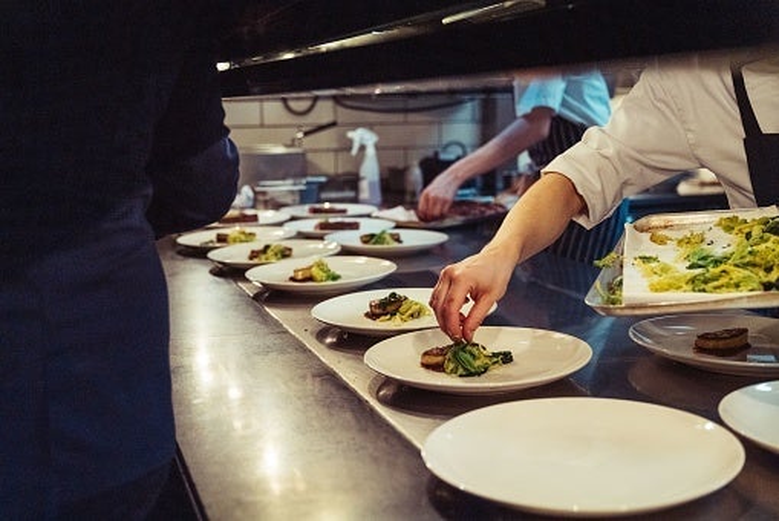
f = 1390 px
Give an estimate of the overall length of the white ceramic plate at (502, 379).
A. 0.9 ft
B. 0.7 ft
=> A
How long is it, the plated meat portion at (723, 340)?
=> 0.2 ft.
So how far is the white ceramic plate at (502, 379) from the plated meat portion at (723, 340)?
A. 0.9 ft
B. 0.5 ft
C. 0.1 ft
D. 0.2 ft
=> A
